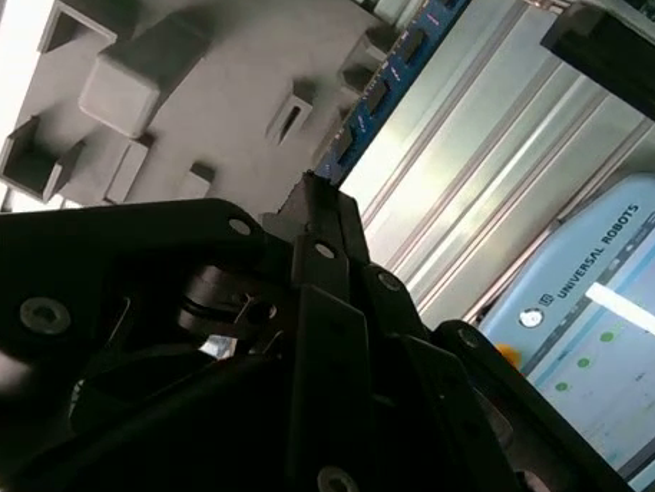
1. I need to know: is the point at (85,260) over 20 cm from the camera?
Nope
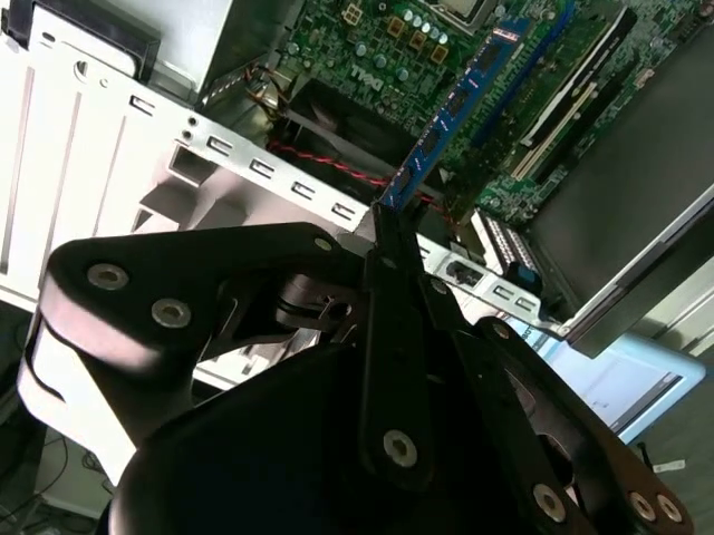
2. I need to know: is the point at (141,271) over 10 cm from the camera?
Nope
